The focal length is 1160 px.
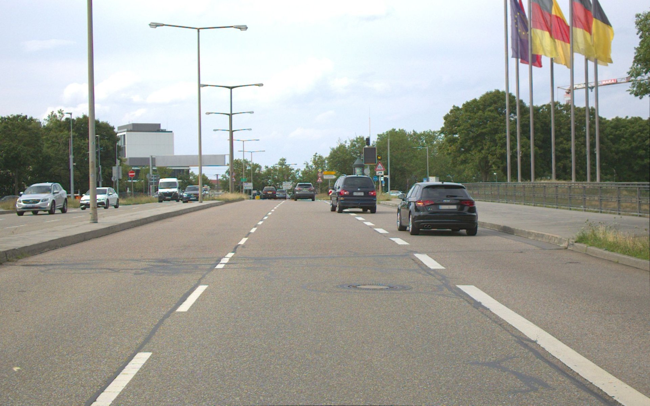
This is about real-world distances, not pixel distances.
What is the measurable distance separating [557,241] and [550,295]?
1125 cm

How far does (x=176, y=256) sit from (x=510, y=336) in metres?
10.6

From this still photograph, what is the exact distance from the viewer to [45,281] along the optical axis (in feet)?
52.5

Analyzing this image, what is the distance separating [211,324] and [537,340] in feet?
10.7

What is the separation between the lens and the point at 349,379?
8.88 meters

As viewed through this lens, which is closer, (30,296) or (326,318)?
(326,318)

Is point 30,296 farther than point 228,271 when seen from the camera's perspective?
No

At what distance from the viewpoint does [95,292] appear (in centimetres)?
1466

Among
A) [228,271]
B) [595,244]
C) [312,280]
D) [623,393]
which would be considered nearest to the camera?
[623,393]

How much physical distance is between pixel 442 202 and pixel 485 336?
58.9 feet

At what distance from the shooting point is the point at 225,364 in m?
9.42

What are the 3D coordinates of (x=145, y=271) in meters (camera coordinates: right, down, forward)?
(-2.72, 1.10, 17.75)

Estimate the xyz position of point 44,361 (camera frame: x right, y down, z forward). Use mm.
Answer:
(-2272, 1316, 9462)

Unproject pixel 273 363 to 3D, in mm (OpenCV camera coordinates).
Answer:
(-404, 1323, 9396)

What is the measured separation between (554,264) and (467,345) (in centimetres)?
1006

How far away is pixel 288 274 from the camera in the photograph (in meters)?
17.5

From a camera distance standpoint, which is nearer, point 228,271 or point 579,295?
point 579,295

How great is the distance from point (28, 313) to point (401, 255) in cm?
1016

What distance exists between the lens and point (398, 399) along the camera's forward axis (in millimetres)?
7987

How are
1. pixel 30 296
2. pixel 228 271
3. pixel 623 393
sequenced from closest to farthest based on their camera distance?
1. pixel 623 393
2. pixel 30 296
3. pixel 228 271

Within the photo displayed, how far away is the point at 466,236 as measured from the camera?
91.7ft

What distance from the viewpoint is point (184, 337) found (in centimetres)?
1091

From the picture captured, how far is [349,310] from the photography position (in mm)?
13075
